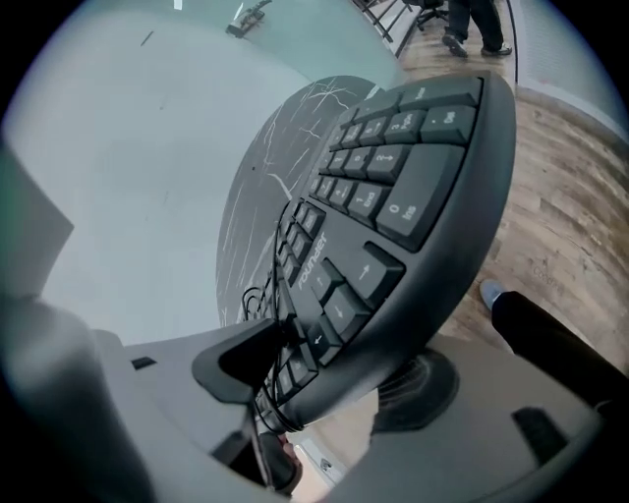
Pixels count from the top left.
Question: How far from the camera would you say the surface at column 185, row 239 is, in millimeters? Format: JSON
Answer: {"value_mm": 585}

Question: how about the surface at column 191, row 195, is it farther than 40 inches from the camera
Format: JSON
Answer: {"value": false}

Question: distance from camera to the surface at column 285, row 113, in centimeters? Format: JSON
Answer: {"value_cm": 29.4}

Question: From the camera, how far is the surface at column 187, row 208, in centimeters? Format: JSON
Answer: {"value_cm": 53.6}

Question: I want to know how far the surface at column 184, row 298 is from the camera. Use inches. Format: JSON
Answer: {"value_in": 27.3}

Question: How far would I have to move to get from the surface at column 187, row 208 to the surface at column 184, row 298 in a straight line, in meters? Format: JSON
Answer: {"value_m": 0.548}

